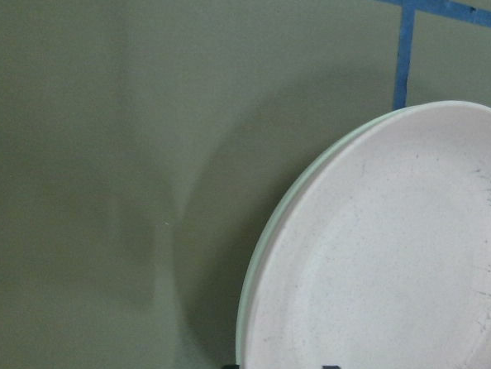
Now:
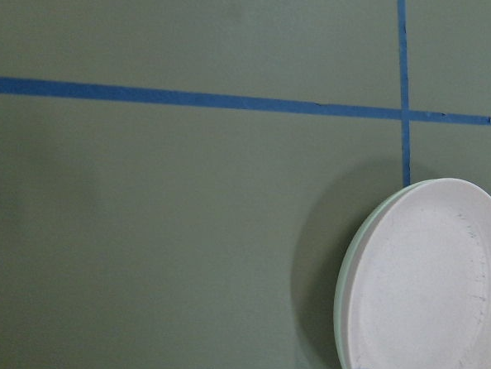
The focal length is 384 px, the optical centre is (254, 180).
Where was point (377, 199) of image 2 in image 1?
[344, 133]
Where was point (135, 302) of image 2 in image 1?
out of view
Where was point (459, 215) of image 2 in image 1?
[476, 170]
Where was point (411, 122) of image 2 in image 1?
[418, 12]
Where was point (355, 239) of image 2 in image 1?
[290, 193]
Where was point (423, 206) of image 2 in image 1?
[419, 150]
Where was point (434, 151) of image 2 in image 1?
[450, 67]
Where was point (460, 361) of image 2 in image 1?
out of view
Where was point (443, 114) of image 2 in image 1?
[473, 8]
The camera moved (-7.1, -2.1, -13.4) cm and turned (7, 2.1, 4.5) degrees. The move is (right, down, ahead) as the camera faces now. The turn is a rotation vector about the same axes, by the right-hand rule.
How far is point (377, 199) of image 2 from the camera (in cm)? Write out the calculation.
Match in image 1: (344, 133)
Lens distortion: small
Corrected for the turn = (344, 133) rotated by (-7, -2.1, -4.5) degrees = (327, 174)
Shift in x = 327 - 377 = -50 px
Pixels from centre = 327 - 254 = 73 px
Depth = (focal length × move right - pixels from centre × move ahead) / shift = (384 × (-7.1) - 73 × (-13.4)) / (-50) = (-2726.4 - (-978.2)) / (-50) = -1748.2 / (-50) = 35.0 cm
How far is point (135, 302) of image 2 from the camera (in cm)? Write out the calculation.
Match in image 1: out of view, so can't triangulate
Depth by eye ≈ 26.9 cm
